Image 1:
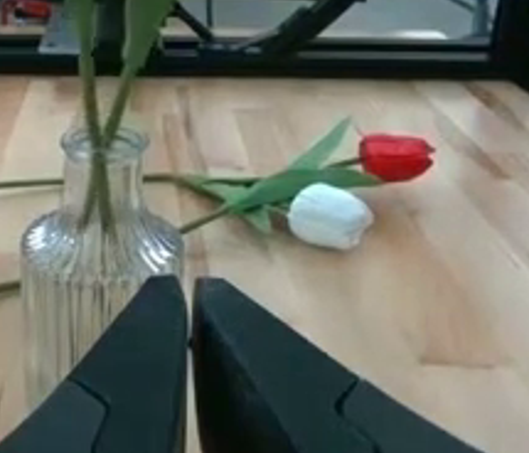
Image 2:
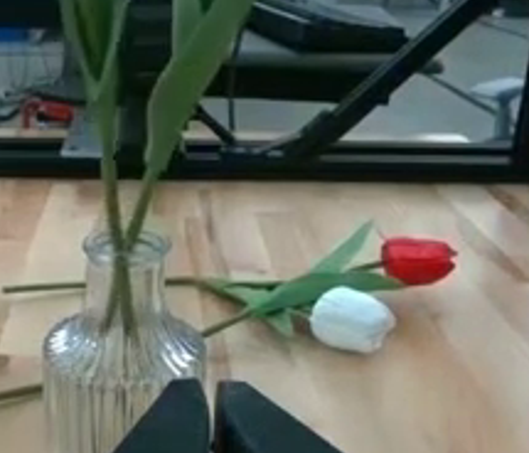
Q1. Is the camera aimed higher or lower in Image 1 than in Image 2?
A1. lower

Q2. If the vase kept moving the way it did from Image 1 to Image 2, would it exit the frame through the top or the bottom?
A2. the bottom

